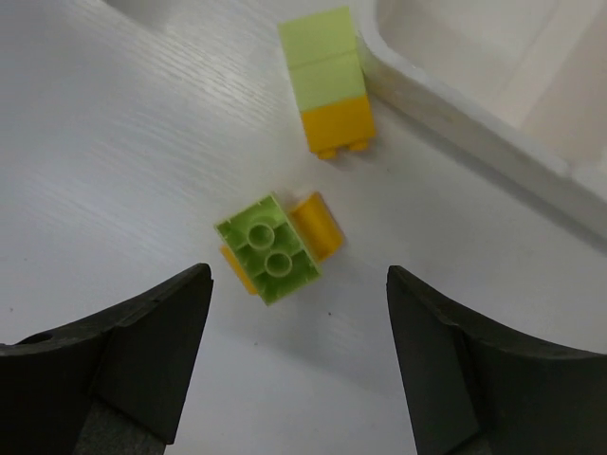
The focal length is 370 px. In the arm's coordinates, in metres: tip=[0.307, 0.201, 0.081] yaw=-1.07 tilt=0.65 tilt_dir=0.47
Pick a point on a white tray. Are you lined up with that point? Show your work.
White tray: at (503, 76)
Spot straight below the gripper: (298, 252)
Offset right in the picture: about 0.107 m
Offset up in the picture: about 0.085 m
Picture right, in the arm's axes = (cos(yaw), sin(yaw)) = (cos(-1.07), sin(-1.07)) = (0.480, -0.877)
Picture up, in the arm's axes = (-sin(yaw), cos(yaw)) = (0.877, 0.480)
Move = offset right * picture right + offset up * picture up = 0.107 * (0.480, -0.877) + 0.085 * (0.877, 0.480) = (0.126, -0.053) m
Target = tip + move = (0.307, 0.201) + (0.126, -0.053) = (0.433, 0.148) m
Length of the move = sqrt(0.126^2 + (-0.053)^2) = 0.137 m
Lined up (within 0.02 m)? 0.137 >= 0.02, so no
